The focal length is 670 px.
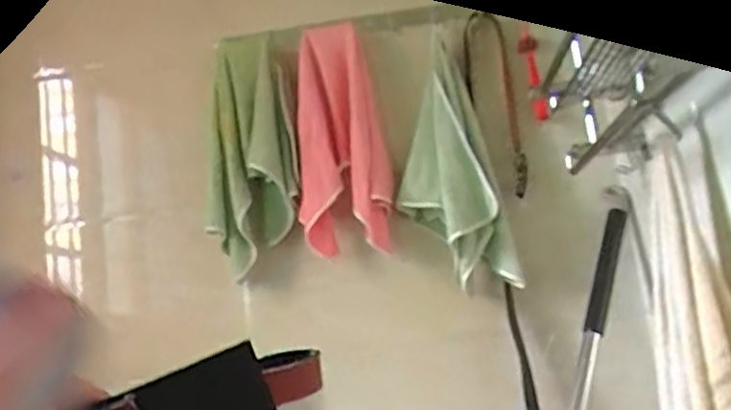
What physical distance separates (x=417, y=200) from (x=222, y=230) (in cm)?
33.5

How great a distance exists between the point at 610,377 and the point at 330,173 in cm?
55.2

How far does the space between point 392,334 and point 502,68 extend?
48.7cm

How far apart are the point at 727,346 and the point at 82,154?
190.9 cm

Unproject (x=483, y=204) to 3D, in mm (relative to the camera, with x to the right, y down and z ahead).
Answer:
(187, -1, 1058)

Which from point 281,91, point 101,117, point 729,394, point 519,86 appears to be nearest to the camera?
point 729,394

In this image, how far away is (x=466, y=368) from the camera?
1120 millimetres

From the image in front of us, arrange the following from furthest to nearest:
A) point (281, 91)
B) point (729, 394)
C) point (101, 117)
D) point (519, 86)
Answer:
point (101, 117)
point (281, 91)
point (519, 86)
point (729, 394)

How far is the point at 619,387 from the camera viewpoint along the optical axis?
1.043m

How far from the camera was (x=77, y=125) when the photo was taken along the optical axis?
83.48 inches

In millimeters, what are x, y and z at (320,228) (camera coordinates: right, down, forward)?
(-76, 40, 1144)

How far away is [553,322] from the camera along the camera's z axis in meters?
1.123

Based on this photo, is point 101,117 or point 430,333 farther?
point 101,117

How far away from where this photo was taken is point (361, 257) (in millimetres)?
1143

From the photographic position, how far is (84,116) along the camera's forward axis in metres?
2.127

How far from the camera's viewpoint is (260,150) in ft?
3.697

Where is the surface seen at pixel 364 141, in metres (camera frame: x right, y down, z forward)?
(-0.002, -0.106, 1.118)

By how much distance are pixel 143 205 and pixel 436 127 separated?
4.140 ft

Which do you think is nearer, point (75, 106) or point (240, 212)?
point (240, 212)

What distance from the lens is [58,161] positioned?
2110mm

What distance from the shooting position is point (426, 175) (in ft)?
3.546

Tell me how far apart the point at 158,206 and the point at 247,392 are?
175.3cm

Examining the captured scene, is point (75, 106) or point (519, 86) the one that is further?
point (75, 106)
